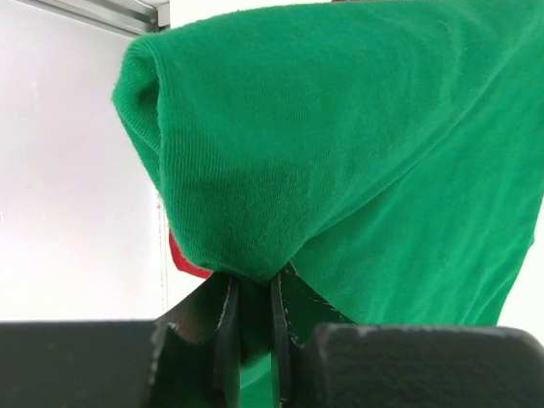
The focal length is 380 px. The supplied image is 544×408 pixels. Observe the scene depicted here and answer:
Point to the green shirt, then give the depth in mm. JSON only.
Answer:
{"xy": [356, 147], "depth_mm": 114}

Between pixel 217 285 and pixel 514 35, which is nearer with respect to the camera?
pixel 217 285

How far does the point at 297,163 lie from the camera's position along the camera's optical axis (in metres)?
0.099

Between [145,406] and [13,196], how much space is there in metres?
0.359

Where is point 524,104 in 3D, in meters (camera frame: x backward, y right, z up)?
(-0.192, 0.127, 0.050)

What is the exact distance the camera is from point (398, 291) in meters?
0.174

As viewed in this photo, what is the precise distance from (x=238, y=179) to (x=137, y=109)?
0.031m

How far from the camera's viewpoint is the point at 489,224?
20.3cm

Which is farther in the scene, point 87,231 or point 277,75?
point 87,231

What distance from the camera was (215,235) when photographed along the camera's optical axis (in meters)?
0.093

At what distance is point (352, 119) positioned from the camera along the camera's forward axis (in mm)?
110

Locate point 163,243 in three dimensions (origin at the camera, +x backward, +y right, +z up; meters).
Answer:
(-0.432, -0.129, -0.047)

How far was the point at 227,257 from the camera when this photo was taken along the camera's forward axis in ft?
0.315

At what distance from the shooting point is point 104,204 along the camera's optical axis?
392 mm

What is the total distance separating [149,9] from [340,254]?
38.0 centimetres

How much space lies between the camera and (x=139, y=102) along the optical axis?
9.1 centimetres

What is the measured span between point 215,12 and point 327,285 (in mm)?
290

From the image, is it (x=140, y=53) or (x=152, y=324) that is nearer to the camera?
(x=152, y=324)
